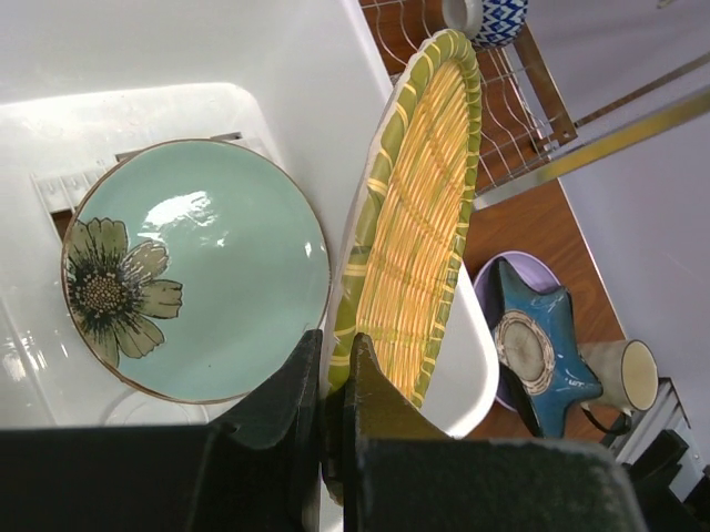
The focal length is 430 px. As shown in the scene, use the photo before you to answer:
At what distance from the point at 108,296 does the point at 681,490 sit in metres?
0.49

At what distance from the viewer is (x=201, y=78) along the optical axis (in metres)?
0.37

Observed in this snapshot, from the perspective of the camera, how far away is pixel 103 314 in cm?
29.0

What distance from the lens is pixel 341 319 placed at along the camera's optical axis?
0.10 metres

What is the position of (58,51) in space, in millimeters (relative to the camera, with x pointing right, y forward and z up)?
(-206, 290, 148)

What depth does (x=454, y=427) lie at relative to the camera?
273 mm

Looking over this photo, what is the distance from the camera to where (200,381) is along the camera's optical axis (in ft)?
1.04

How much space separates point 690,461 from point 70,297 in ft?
1.67

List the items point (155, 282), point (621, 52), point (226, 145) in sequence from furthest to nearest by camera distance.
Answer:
point (621, 52)
point (226, 145)
point (155, 282)

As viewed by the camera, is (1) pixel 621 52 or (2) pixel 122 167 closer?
(2) pixel 122 167

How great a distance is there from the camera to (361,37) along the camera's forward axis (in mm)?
292

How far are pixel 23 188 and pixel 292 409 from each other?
12.76 inches

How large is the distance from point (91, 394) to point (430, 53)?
0.31 m

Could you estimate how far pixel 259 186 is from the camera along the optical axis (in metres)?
0.36

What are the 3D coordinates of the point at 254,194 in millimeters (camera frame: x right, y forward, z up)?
(-89, 359, 62)

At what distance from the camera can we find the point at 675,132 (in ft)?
1.95

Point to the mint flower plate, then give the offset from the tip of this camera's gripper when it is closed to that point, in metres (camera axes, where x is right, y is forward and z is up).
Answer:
(200, 266), offset (-0.118, 0.189, 0.027)
